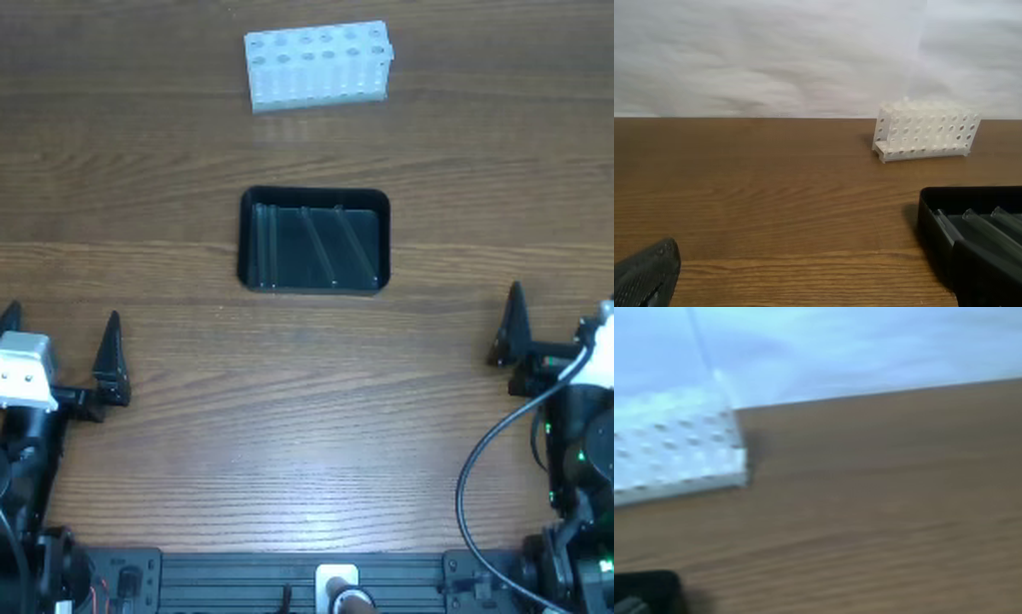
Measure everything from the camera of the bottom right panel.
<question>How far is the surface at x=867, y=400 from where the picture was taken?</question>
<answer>roughly 604 mm</answer>
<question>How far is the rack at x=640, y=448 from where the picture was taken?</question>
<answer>roughly 464 mm</answer>
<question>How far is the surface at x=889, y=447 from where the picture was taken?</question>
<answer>roughly 508 mm</answer>
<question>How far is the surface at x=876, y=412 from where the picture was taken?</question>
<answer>roughly 575 mm</answer>
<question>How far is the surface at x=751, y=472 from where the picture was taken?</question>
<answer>roughly 515 mm</answer>
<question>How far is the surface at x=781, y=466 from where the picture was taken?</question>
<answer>roughly 515 mm</answer>
